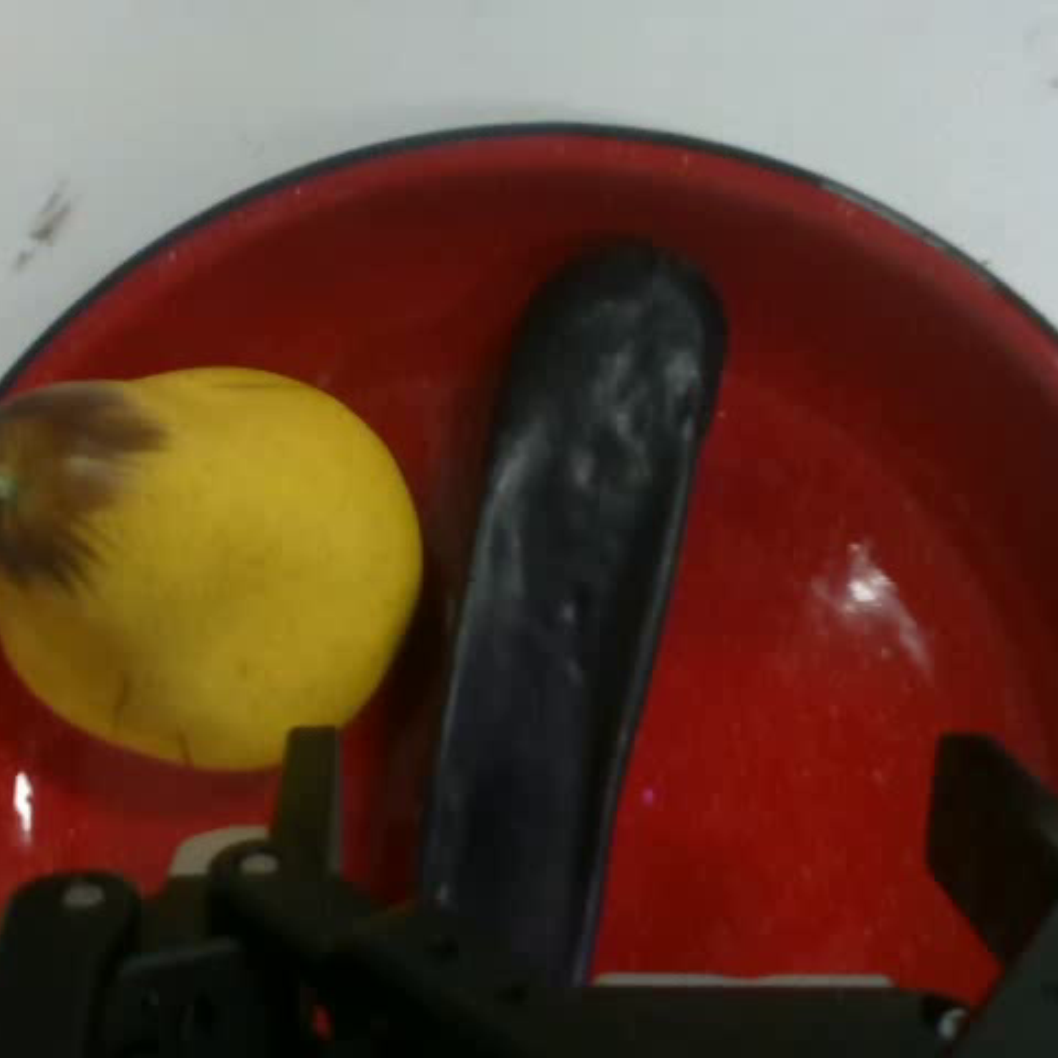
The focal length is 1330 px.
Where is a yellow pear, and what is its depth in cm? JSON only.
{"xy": [192, 538], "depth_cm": 21.5}
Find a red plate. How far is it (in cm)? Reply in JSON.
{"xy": [893, 585], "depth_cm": 26.0}
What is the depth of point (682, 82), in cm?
28.3
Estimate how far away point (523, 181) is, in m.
0.250
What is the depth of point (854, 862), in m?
0.253
